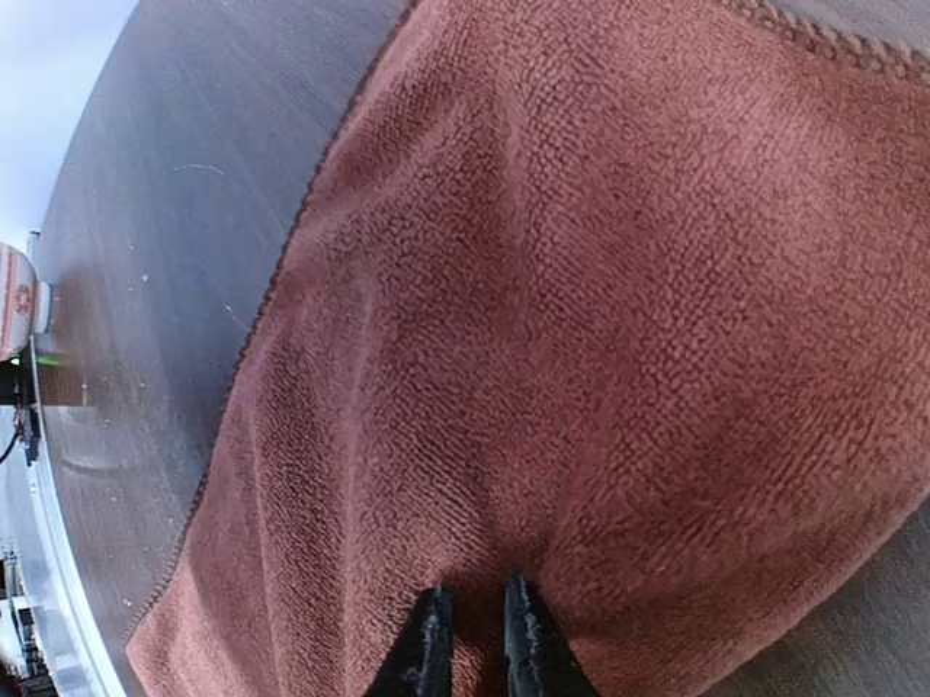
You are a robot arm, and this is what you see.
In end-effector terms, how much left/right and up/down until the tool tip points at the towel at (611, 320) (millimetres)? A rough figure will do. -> right by 23, up by 56
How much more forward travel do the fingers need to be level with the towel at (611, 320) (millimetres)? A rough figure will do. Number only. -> 19
